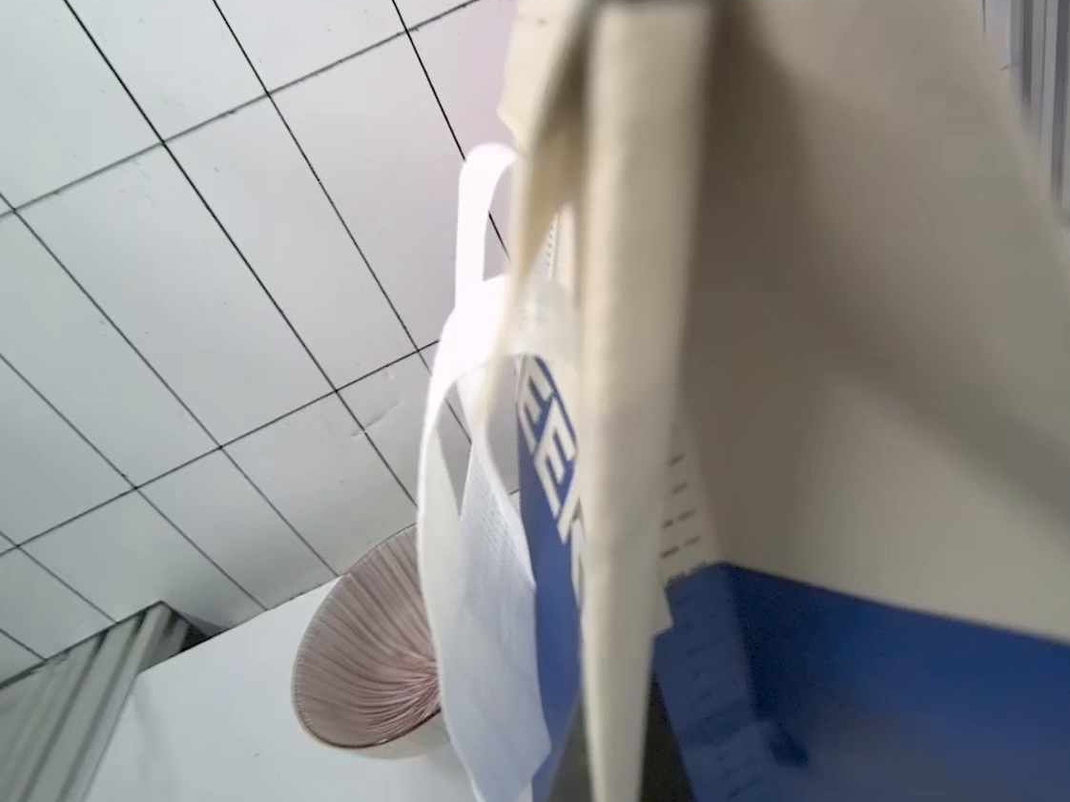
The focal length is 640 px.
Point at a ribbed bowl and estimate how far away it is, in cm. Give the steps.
Position in the image: (364, 672)
Endpoints: (347, 573), (374, 746)
Span in pixels = √((374 - 347)² + (746 - 573)²) = 175 px
Real span ≈ 8.3 cm
Depth = focal length × real span / span in pixels = 640 × 8.3 / 175 = 30.4 cm
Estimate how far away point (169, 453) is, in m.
0.422
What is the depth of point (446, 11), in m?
0.359
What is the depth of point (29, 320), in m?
0.365
